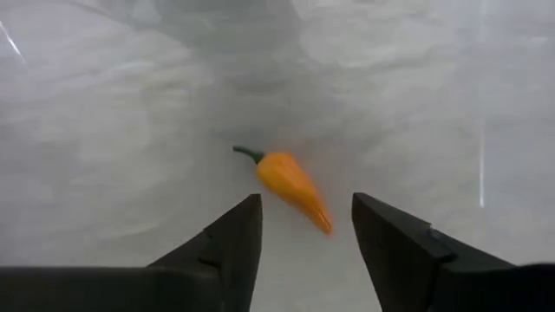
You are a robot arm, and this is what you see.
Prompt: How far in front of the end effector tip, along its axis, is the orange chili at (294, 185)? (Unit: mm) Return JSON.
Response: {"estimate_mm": 10}

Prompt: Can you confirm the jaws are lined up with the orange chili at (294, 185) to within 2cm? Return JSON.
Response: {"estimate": true}

